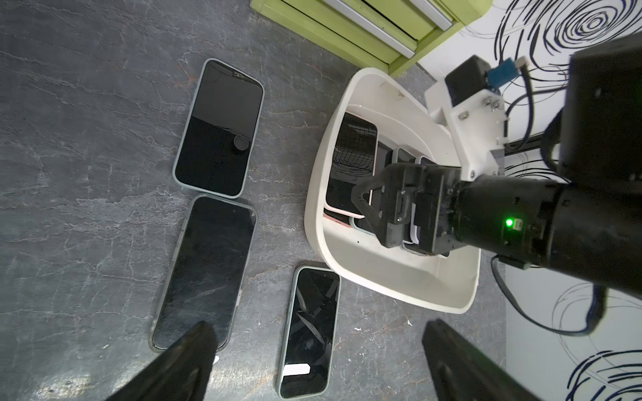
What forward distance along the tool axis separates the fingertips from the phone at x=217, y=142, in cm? 20.3 centimetres
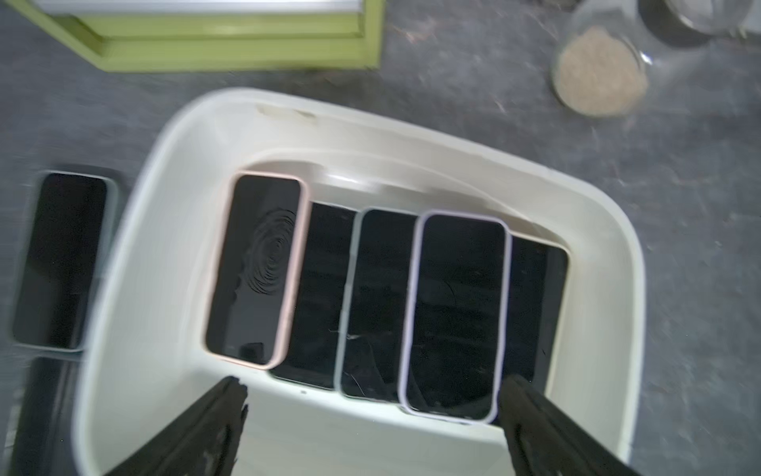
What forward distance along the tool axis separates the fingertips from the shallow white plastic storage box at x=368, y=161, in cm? 17.5 centimetres
